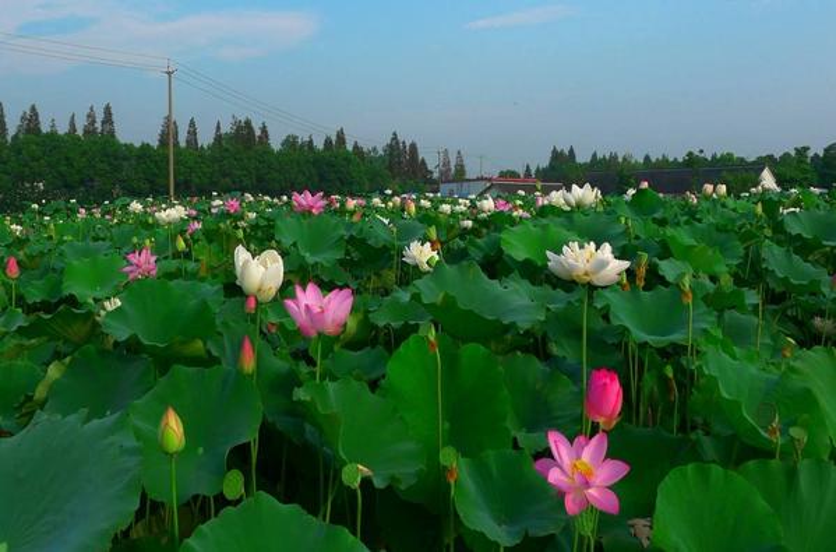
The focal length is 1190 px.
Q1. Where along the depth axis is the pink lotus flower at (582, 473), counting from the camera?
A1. 105.1 inches

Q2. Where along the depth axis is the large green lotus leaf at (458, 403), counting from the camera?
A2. 127.7 inches

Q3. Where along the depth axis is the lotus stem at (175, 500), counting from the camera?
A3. 107.8 inches

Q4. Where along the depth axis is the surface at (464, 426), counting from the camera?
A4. 127.0 inches

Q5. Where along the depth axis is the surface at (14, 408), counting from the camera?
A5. 140.3 inches

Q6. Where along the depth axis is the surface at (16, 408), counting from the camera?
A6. 140.5 inches

